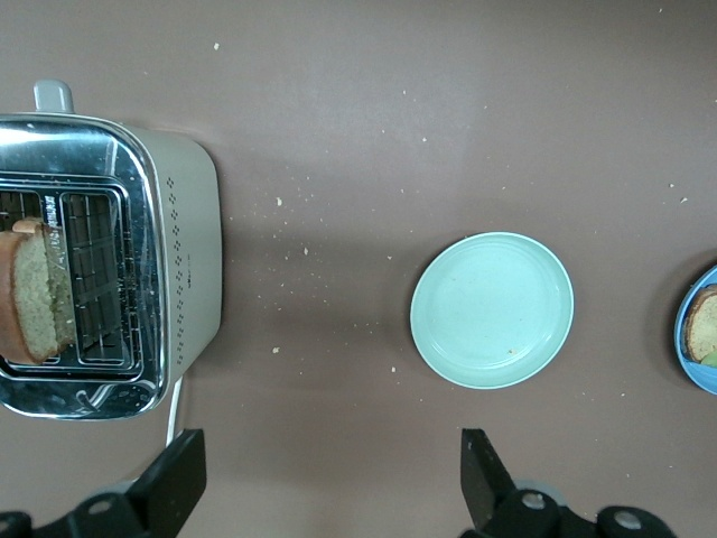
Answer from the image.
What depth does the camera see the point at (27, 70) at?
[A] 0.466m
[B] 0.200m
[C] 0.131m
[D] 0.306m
A
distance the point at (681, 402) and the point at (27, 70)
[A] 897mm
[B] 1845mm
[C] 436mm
A
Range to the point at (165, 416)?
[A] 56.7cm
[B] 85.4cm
A
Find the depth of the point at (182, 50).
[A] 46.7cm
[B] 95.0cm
A
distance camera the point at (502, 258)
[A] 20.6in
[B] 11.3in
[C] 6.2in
A
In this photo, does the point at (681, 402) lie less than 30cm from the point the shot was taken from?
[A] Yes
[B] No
B
